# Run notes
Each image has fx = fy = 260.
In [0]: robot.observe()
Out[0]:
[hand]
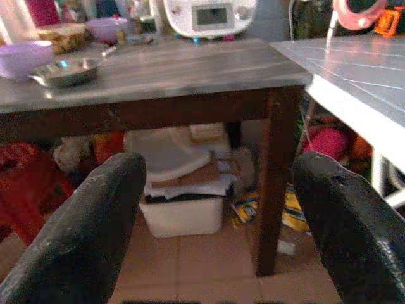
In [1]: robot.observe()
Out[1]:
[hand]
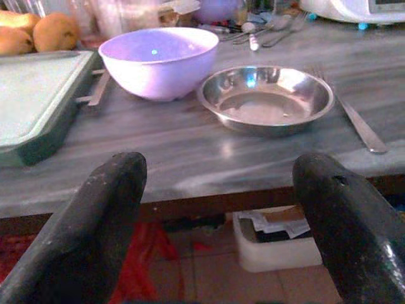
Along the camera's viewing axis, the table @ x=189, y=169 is twenty-two centimetres out.
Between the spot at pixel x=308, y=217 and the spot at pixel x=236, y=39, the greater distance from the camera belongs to the spot at pixel x=236, y=39.
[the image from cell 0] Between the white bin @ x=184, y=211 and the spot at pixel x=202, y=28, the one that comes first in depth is the spot at pixel x=202, y=28.
